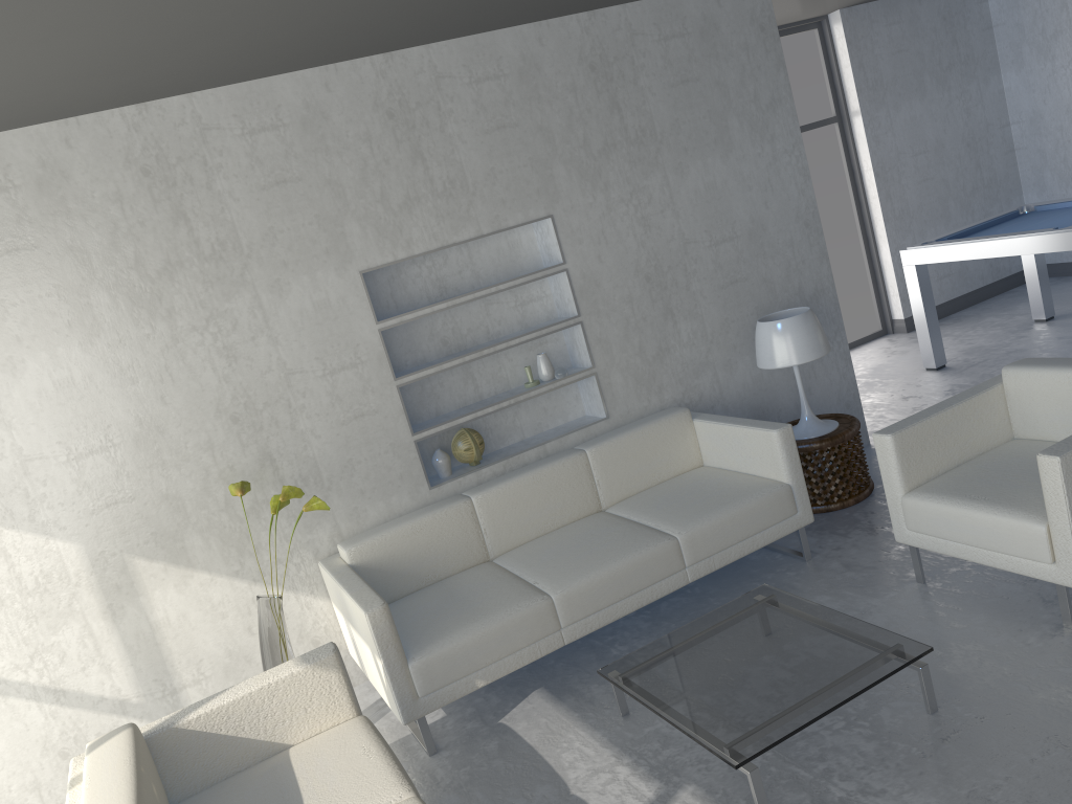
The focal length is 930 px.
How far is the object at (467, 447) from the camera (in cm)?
422.6
